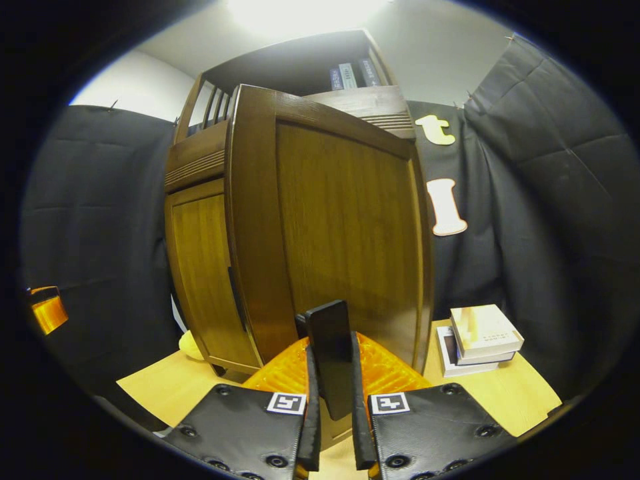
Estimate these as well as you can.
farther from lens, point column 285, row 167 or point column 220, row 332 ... point column 220, row 332
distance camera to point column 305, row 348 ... 4 inches
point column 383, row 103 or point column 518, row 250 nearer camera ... point column 383, row 103
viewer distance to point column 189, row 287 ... 17 inches
